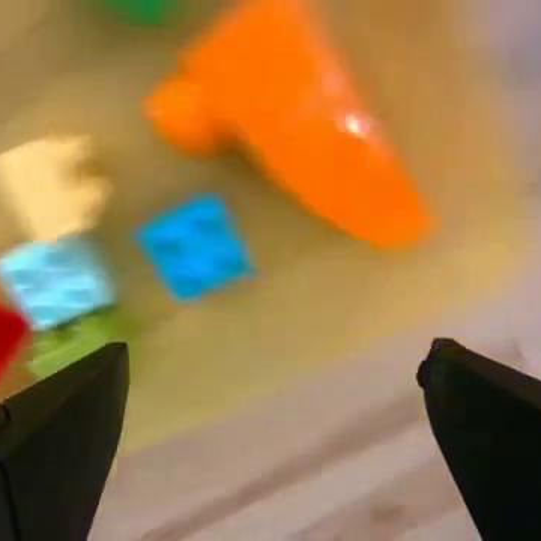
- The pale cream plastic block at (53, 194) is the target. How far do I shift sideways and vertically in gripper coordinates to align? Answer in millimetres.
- Left by 69 mm and up by 25 mm.
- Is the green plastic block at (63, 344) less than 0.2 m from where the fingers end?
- Yes.
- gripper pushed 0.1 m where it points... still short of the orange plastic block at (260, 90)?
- No.
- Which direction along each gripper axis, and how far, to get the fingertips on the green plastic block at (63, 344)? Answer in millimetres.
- Left by 75 mm, down by 35 mm and forward by 73 mm.
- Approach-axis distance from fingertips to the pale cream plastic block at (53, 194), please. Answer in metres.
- About 0.065 m.
